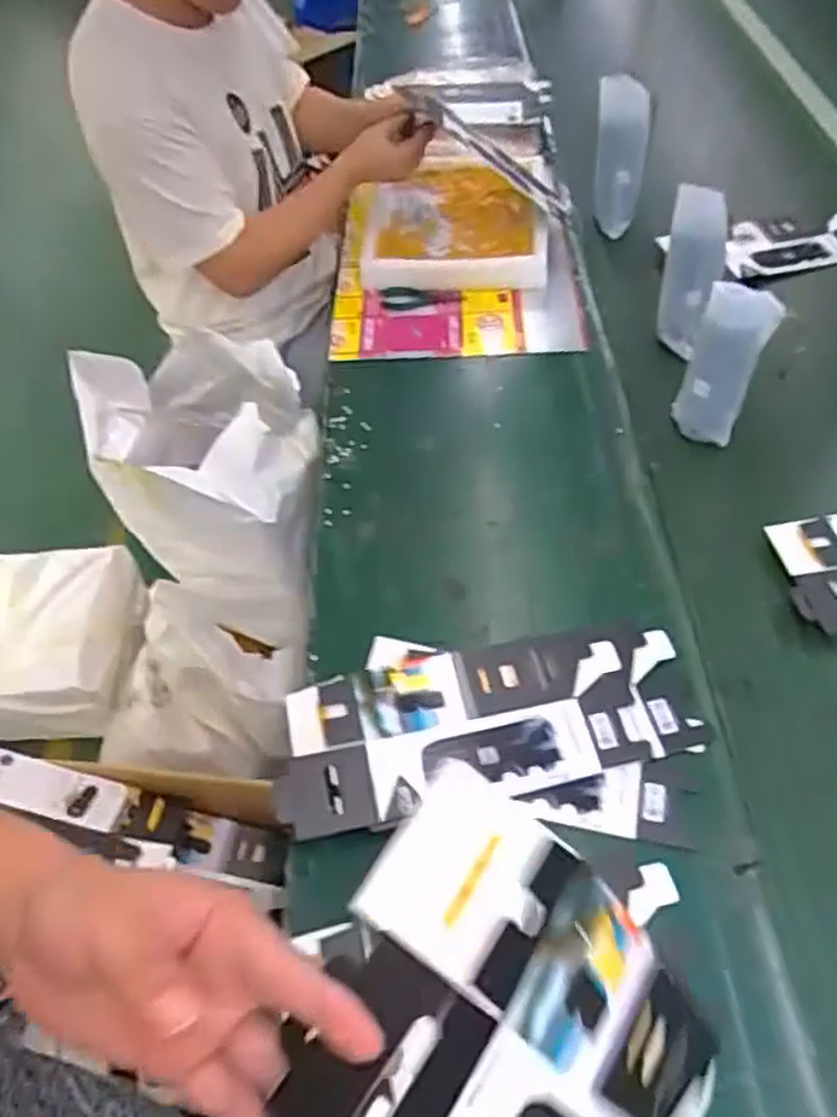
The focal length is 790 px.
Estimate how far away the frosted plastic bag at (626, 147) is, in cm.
126.8
